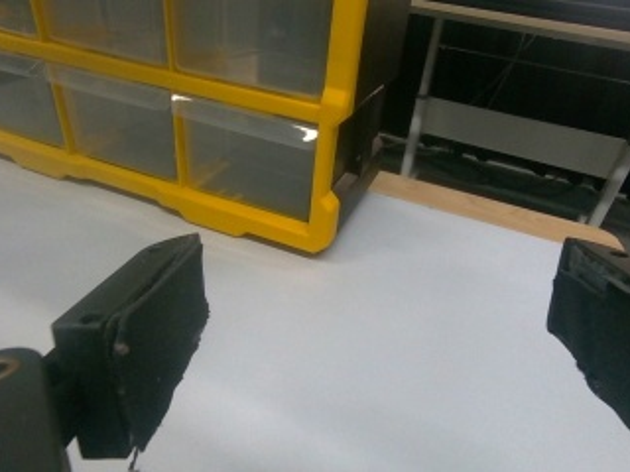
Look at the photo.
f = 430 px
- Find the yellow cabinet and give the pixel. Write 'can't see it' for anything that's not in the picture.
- (331, 126)
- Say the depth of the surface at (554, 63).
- Approximately 1.552 m.
